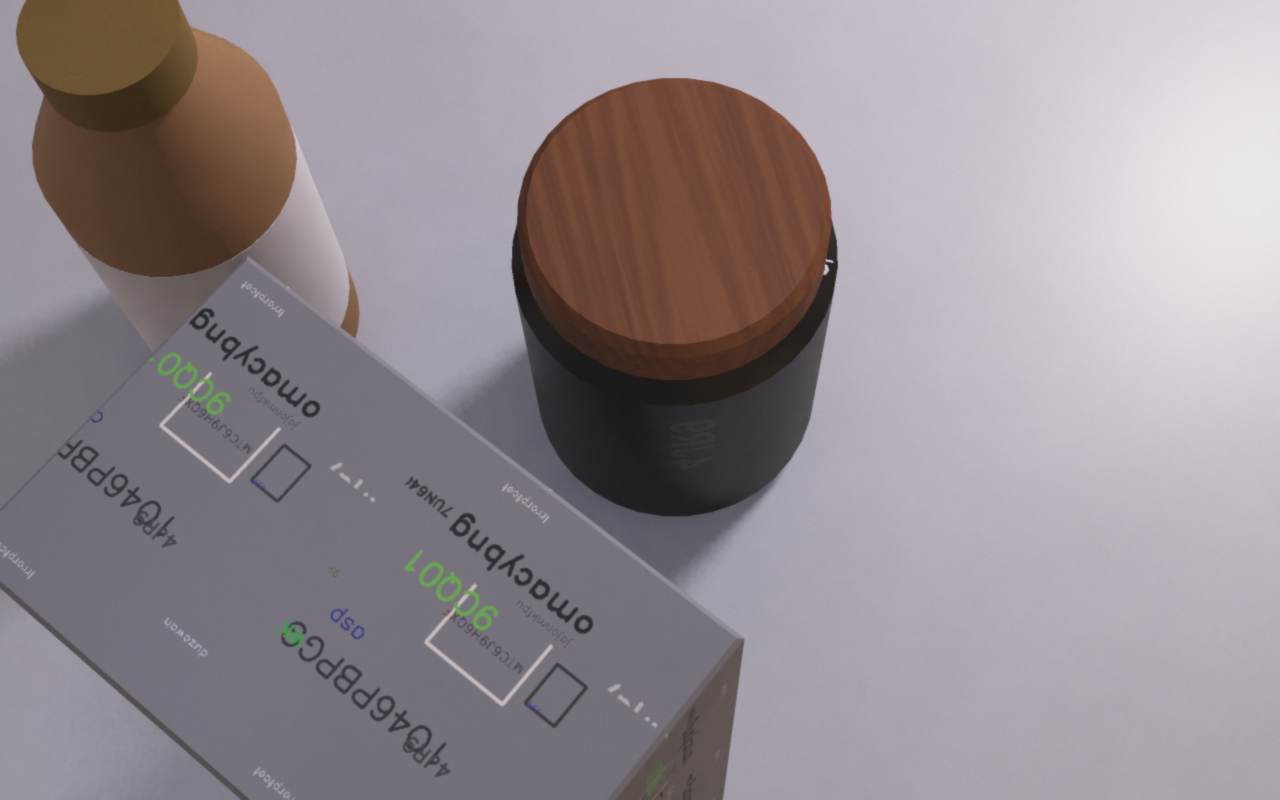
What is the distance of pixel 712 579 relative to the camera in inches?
16.44

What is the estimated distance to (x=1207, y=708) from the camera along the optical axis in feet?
1.324

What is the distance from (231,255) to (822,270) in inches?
4.76

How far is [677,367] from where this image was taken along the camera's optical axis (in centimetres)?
34.0

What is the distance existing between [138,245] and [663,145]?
0.348ft

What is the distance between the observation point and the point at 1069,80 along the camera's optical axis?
0.466 m

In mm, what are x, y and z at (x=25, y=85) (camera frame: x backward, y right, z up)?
(-472, -164, 84)

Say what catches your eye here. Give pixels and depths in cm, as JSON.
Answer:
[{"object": "jar", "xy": [674, 292], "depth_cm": 33.8}]

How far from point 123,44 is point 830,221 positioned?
0.137 metres

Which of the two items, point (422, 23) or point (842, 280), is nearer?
point (842, 280)

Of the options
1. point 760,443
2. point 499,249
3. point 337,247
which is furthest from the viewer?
point 499,249

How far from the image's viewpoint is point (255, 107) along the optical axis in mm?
353

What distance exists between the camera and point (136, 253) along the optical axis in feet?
1.159

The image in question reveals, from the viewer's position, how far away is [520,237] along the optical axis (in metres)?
0.345

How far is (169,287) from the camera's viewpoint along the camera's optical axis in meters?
0.368

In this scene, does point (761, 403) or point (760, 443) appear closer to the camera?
point (761, 403)

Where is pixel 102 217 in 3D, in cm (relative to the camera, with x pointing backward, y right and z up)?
(-34.7, -10.6, 3.6)

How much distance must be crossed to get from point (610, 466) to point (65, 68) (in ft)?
0.471
